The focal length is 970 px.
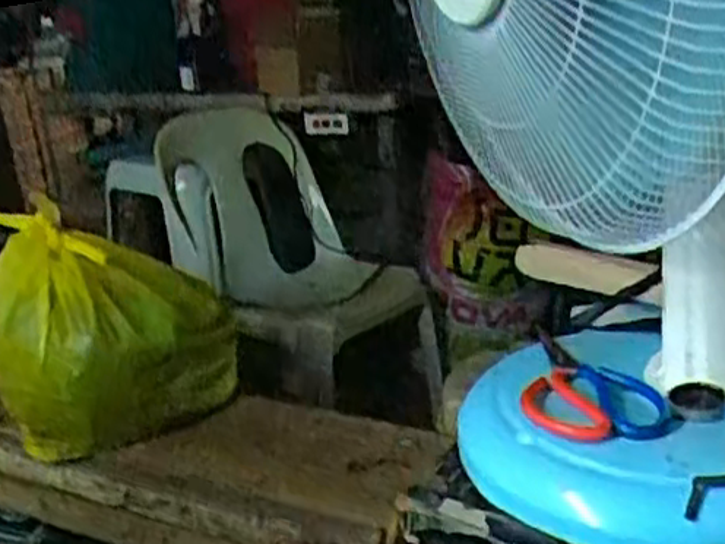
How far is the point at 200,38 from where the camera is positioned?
2.666 m

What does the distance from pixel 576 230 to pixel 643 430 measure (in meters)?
0.154

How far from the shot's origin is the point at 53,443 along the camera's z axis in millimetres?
1223

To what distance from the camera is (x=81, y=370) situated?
1142mm

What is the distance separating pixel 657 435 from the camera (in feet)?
2.159

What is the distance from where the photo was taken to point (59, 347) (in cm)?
112.5

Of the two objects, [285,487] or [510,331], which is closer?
[285,487]

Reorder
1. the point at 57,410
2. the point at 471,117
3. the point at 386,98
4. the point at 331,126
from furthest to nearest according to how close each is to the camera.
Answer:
the point at 331,126 → the point at 386,98 → the point at 57,410 → the point at 471,117

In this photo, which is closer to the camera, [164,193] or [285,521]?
[285,521]

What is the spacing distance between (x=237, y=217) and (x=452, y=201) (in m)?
0.546

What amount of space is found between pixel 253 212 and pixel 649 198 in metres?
1.853

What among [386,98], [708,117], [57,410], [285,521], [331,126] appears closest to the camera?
[708,117]

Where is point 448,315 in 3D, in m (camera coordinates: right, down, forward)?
(0.194, 0.098, 2.195)

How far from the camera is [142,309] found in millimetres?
1185

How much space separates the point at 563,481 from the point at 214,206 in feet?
5.537

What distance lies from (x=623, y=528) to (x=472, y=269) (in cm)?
152.3

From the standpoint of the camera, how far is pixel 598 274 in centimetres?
84.3

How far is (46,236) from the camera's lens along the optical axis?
1.237 metres

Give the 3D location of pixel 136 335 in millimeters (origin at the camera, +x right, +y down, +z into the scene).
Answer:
(-264, 74, 1152)

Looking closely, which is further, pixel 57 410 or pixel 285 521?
pixel 57 410

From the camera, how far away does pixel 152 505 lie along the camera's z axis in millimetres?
1169

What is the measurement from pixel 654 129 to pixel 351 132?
195.1cm

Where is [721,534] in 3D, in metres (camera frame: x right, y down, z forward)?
(0.222, 0.163, 0.593)
